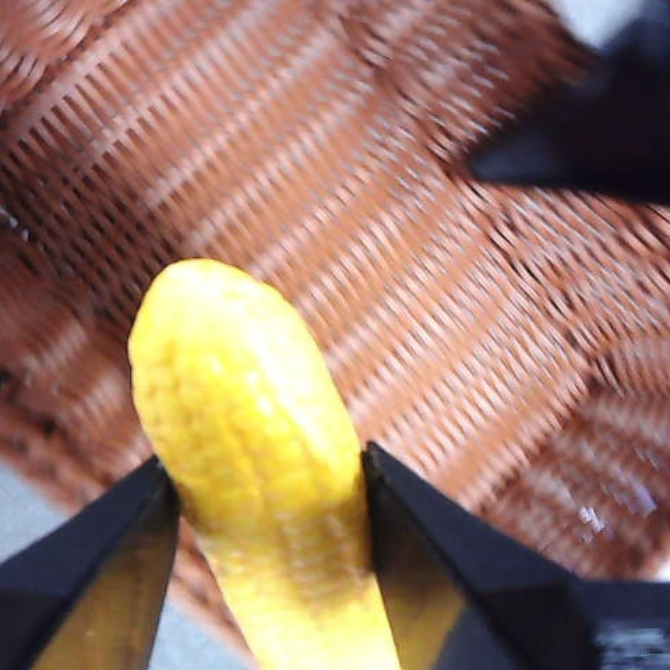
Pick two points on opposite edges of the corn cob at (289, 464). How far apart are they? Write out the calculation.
True span ~ 4.1 cm
Endpoints: (184, 513), (357, 434)
Span in pixels = sqrt((357 - 184)**2 + (513 - 434)**2) = 190 px
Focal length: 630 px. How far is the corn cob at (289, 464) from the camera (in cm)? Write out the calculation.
Distance = focal length * true span / span in pixels = 630 * 4.1 / 190 = 13.6 cm
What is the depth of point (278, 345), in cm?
12.6
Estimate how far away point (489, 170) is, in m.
0.235
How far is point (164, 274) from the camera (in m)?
0.130
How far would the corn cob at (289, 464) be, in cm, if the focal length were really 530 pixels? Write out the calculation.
Distance = focal length * true span / span in pixels = 530 * 4.1 / 190 = 11.4 cm
